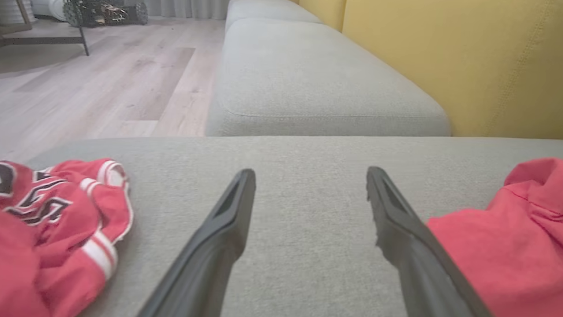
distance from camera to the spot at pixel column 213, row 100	66.0 cm
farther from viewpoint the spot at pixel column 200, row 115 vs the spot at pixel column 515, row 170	the spot at pixel column 200, row 115
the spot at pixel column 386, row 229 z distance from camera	8.1 cm
